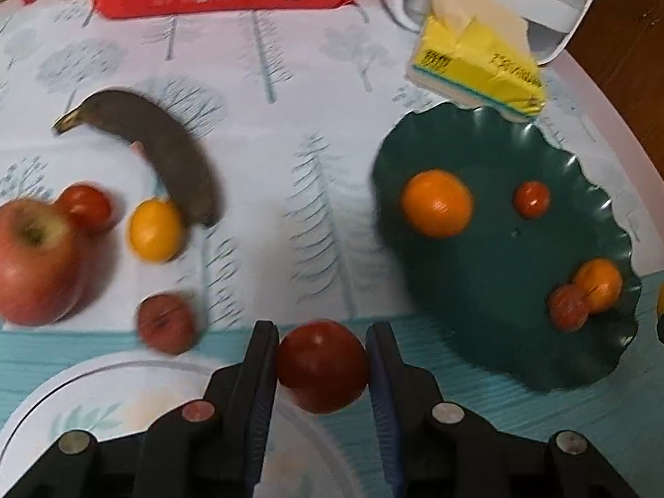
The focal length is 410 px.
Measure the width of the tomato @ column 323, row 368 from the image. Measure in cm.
2.4
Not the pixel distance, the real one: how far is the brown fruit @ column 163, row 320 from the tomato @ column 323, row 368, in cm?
10.7
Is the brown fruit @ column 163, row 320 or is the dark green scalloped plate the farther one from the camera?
dark green scalloped plate
